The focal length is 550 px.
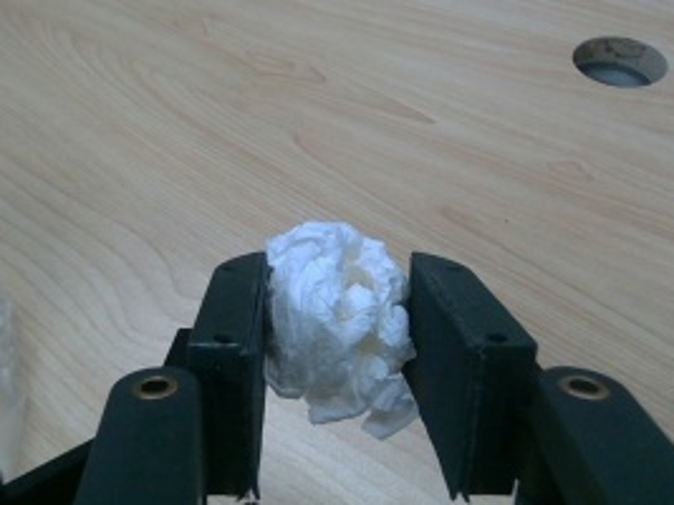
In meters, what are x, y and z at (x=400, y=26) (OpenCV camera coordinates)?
(0.040, -0.146, 0.360)

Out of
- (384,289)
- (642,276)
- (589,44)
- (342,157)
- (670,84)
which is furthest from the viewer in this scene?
(589,44)

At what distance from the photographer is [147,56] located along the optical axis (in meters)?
0.35

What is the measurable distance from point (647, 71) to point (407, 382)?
304mm

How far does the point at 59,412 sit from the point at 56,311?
49mm

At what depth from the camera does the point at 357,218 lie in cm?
26.4

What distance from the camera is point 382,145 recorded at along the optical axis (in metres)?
0.29

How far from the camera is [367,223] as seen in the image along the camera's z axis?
0.26 metres

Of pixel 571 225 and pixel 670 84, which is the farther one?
pixel 670 84

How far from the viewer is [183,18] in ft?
1.24

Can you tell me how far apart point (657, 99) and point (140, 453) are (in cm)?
33.1

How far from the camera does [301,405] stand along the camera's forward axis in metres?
0.21

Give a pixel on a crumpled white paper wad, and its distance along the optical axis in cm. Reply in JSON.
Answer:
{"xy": [339, 321], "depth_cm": 9.1}

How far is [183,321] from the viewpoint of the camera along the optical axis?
23.2 centimetres

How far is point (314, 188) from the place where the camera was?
0.28 meters

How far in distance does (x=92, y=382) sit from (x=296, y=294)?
0.16 metres

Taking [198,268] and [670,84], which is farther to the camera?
[670,84]

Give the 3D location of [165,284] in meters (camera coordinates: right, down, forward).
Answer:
(-0.078, 0.014, 0.244)
